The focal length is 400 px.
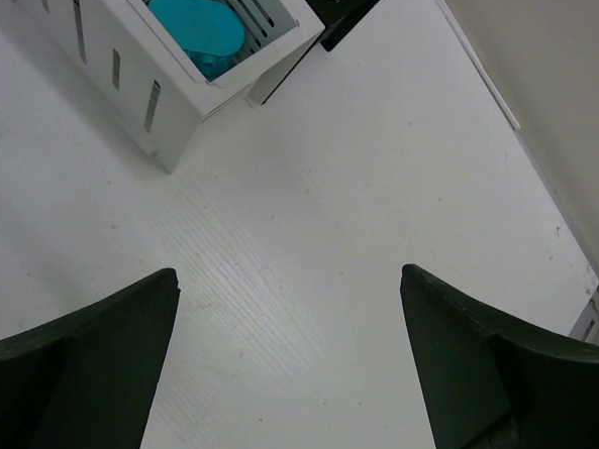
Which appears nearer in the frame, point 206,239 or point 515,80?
point 206,239

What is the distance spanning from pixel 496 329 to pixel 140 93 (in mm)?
240

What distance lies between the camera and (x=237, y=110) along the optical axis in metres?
0.361

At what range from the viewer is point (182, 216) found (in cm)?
32.9

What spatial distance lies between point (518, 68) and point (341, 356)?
428 millimetres

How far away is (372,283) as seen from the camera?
1.304ft

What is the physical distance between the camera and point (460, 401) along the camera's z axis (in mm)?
94

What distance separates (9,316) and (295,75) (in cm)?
31.0

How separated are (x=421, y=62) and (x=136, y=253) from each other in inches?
14.88

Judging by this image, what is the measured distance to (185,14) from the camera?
0.845 ft

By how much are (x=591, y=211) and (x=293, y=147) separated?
0.451 meters

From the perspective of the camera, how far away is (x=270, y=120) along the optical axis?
0.374 m

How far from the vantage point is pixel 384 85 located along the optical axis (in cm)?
43.7

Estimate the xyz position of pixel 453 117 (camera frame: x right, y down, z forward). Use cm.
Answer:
(18.5, -12.9, 47.6)

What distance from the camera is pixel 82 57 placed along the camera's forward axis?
275 millimetres

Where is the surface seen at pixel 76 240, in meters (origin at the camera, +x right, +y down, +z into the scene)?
(-0.165, 0.012, 0.295)

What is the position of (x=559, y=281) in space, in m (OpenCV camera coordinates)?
(0.344, 0.075, 0.521)

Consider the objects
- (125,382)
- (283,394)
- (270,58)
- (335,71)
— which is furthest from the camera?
(335,71)

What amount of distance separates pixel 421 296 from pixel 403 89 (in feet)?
1.242

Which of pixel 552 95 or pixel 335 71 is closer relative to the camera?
pixel 335 71

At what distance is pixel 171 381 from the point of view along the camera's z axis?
30.9cm

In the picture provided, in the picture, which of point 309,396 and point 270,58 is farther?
point 309,396

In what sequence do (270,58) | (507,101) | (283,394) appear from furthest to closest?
(507,101), (283,394), (270,58)
